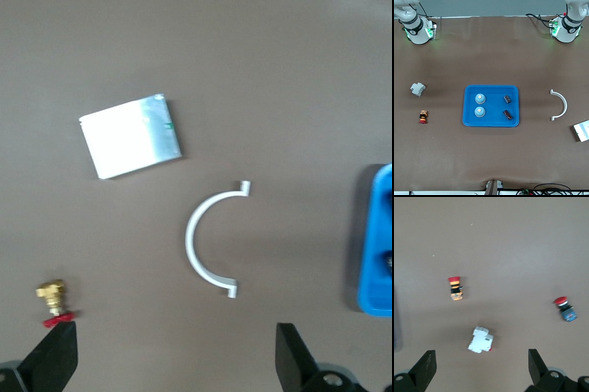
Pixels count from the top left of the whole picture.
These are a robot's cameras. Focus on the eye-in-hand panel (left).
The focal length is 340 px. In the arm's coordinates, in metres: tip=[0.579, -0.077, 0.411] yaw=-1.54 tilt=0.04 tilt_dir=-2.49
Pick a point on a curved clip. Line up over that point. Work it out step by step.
Curved clip: at (190, 238)
Spot straight below the gripper: (186, 221)
Error right in the image ~ 0.007 m
Error up in the image ~ -0.027 m
Image right, in the arm's axes = (cos(yaw), sin(yaw)) = (cos(-1.54), sin(-1.54)) = (0.031, -1.000)
Image up, in the arm's axes = (-sin(yaw), cos(yaw)) = (1.000, 0.031)
Move = error right * image right + error up * image up = 0.007 * (0.031, -1.000) + (-0.027) * (1.000, 0.031) = (-0.027, -0.008) m
Target = tip + move = (0.579, -0.077) + (-0.027, -0.008) = (0.552, -0.085) m
Distance to move = sqrt((-0.027)**2 + (-0.008)**2) = 0.028 m
Already lined up (within 0.02 m)? 0.028 >= 0.02, so no
